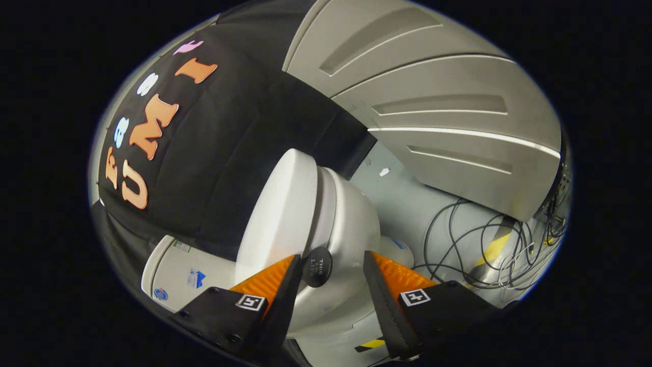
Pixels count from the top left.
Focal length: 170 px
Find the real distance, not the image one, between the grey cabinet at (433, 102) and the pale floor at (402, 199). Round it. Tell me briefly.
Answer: Roughly 54 centimeters.
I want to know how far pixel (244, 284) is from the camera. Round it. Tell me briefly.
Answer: Close to 8 centimeters.
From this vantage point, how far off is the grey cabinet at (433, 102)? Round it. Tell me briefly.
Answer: Close to 15 centimeters.
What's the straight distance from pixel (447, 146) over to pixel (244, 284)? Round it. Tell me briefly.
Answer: About 32 centimeters.
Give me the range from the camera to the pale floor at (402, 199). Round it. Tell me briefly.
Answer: Somewhere near 63 centimeters.
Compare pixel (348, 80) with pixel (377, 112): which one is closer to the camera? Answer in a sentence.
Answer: That would be pixel (348, 80).
